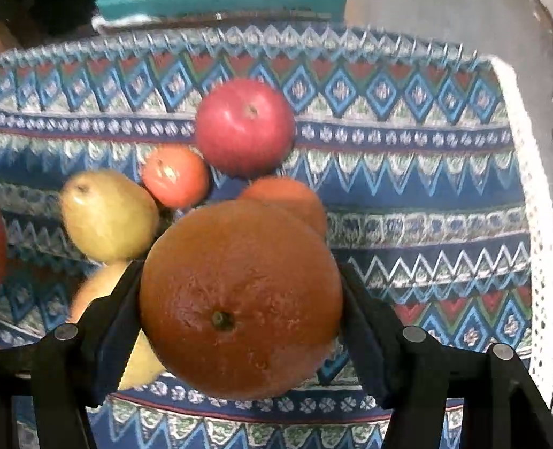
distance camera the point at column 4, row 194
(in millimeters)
232 mm, roughly.
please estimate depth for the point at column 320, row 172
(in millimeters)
It's roughly 254 mm from the lens.
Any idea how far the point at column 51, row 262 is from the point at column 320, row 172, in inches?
Roughly 9.1 in.
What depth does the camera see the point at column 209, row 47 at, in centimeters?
Close to 26.1 cm.
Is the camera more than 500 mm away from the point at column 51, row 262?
No.
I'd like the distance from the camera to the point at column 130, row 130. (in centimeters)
Roughly 25.8 cm from the viewpoint.
